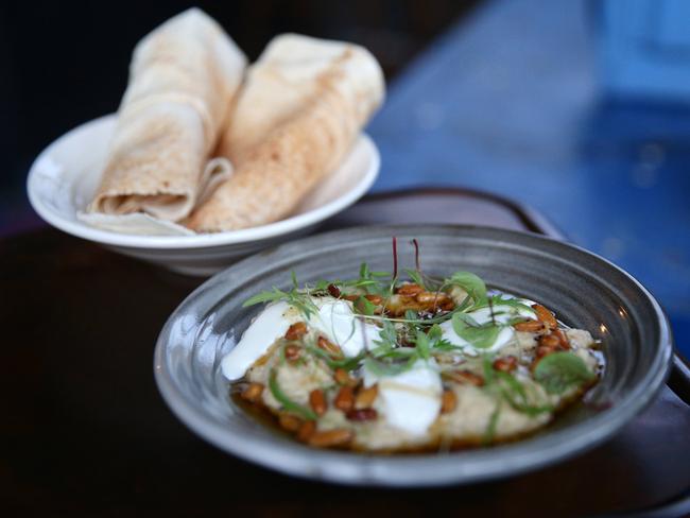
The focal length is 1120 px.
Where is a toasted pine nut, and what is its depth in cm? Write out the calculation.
Location: (331, 437)
Opposite edges: (309, 441), (352, 434)
Apparent size = √((352 − 309)² + (441 − 434)²) = 44 px
Actual size ≈ 1.6 cm
Distance = focal length × actual size ÷ apparent size = 1120 × 1.6 ÷ 44 = 40.7 cm
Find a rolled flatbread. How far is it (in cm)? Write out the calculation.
Location: (171, 119)
Opposite edges: (137, 210), (207, 17)
Apparent size = √((207 − 137)² + (210 − 17)²) = 205 px
Actual size ≈ 11.7 cm
Distance = focal length × actual size ÷ apparent size = 1120 × 11.7 ÷ 205 = 63.9 cm
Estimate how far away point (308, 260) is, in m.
0.523
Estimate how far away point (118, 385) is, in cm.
48.5
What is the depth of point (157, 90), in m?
0.657
